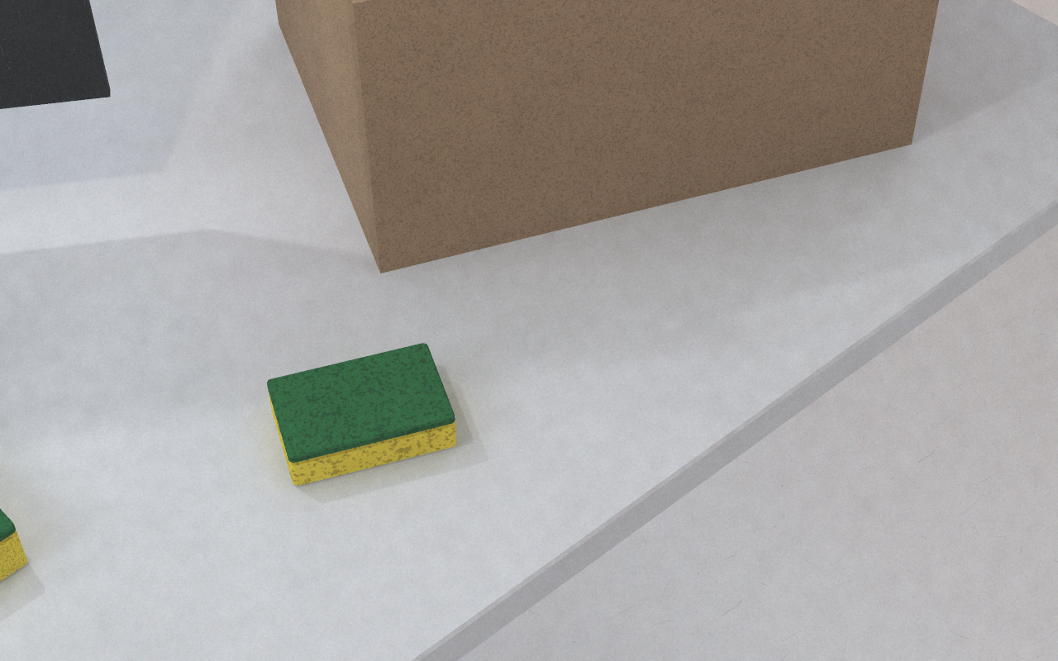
the spot at (1040, 158) observed depth: 1.248 m
the spot at (341, 73) z-depth: 1.120 m
depth to the sponge at (361, 413): 1.048 m
the sponge at (361, 413) ↔ the spot at (726, 31) distance: 0.344 m
the spot at (236, 447) depth: 1.068 m
the spot at (660, 174) distance from viewpoint: 1.196 m
the spot at (69, 479) z-depth: 1.052 m
